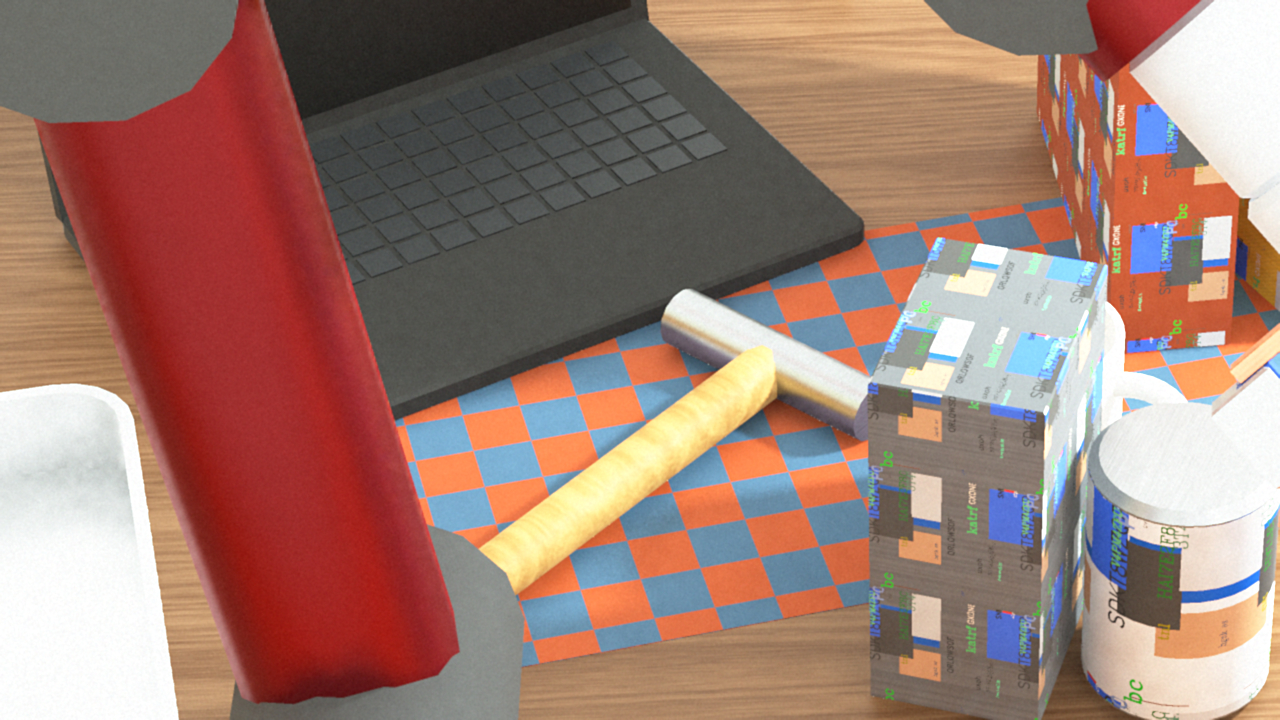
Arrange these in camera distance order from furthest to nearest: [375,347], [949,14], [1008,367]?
[375,347]
[1008,367]
[949,14]

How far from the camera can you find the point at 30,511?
1683mm

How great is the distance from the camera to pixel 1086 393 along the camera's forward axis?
1.530 meters

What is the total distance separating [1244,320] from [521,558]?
36.1 centimetres

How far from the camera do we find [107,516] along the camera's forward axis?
5.505ft

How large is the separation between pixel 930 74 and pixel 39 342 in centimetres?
45.6

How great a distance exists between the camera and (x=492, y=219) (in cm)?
181.9

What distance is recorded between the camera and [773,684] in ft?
5.187

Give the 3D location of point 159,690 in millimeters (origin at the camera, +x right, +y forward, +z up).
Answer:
(-186, 1528, -128)

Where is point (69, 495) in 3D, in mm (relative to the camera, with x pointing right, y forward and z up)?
(-245, 1690, -58)

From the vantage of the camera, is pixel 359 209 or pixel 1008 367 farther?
pixel 359 209

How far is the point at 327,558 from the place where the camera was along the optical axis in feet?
4.009

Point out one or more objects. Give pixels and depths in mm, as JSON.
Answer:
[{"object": "box", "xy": [983, 478], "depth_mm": 1484}, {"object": "hammer", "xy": [685, 428], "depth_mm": 1675}]

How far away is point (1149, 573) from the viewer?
1.503 m

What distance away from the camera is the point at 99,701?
158.6 centimetres

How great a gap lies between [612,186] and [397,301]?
0.127m

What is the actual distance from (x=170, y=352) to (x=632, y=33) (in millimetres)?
796

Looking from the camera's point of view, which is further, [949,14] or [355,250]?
[355,250]
